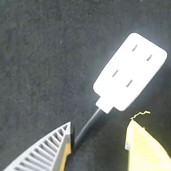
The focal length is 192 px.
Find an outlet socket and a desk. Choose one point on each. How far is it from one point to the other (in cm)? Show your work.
Outlet socket: at (129, 71), depth ≈ 12.8 cm
Desk: at (2, 63), depth ≈ 17.2 cm
Gap in the image plane ≈ 10.3 cm
Depth gap = 17.2 − 12.8 = 4.4 cm
Straight-line distance = √(gap in the image plane² + depth gap²) = √(10.3² + 4.4²) = 11.2 cm
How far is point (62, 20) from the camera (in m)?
0.16
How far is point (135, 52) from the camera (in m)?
0.13
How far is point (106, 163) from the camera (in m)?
0.14
